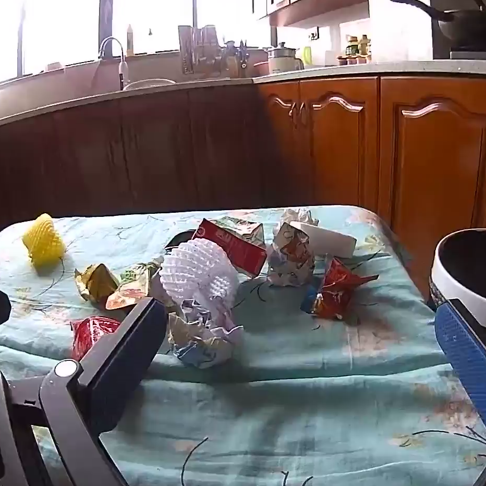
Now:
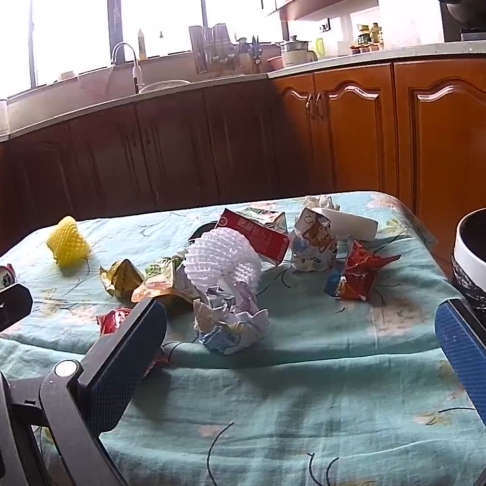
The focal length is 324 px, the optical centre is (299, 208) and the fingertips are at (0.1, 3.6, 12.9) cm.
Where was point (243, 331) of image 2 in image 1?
[218, 347]
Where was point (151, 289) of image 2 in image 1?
[126, 297]
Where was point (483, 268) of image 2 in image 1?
[460, 291]
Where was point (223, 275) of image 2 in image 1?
[199, 288]
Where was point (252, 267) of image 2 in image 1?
[229, 281]
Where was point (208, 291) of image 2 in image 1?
[184, 304]
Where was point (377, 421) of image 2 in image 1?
[352, 442]
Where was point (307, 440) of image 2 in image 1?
[281, 458]
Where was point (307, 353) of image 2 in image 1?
[282, 371]
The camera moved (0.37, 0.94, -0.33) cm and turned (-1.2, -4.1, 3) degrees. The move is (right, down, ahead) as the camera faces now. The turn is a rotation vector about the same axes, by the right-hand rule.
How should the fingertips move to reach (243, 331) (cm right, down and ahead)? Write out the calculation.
Match in image 1: (218, 347)
Lens distortion: too large to triangulate
Depth ≈ 23.7 cm
Right of the camera ≈ -4.4 cm
Down from the camera ≈ 9.6 cm
Offset = (right, down, depth) - fingertips = (-4.4, 9.6, 23.7) - (0.1, 3.6, 12.9) = (-4.5, 6.0, 10.8) cm
If I closed now, would that point be between the fingertips? no
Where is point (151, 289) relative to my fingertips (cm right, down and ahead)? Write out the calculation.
Match in image 1: (126, 297)
Lens distortion: too large to triangulate
Depth ≈ 31.4 cm
Right of the camera ≈ -15.9 cm
Down from the camera ≈ 8.7 cm
Offset = (right, down, depth) - fingertips = (-15.9, 8.7, 31.4) - (0.1, 3.6, 12.9) = (-16.0, 5.1, 18.5) cm
If I closed now, would that point be between the fingertips? no
